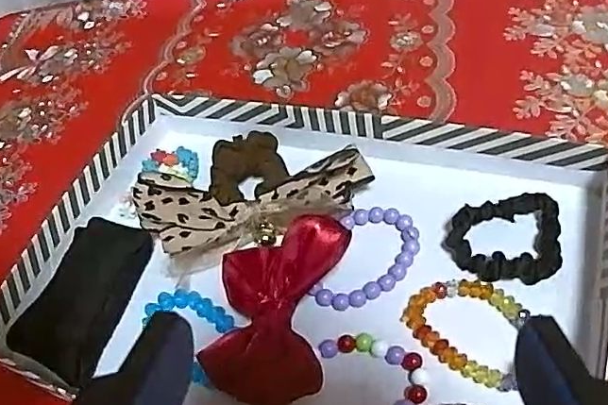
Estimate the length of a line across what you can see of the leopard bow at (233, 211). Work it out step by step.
True span: about 13.2 cm
Edges: (140, 223), (351, 196)
Span in pixels = sqrt((351 - 140)^2 + (223 - 196)^2) = 213 px
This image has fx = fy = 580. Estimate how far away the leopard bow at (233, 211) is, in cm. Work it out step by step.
Depth = focal length * true span / span in pixels = 580 * 13.2 / 213 = 35.9 cm
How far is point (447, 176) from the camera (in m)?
0.368
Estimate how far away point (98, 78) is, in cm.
53.5
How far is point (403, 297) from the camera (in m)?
0.311
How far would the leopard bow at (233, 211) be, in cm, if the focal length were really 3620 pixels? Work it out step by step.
Depth = focal length * true span / span in pixels = 3620 * 13.2 / 213 = 224.3 cm
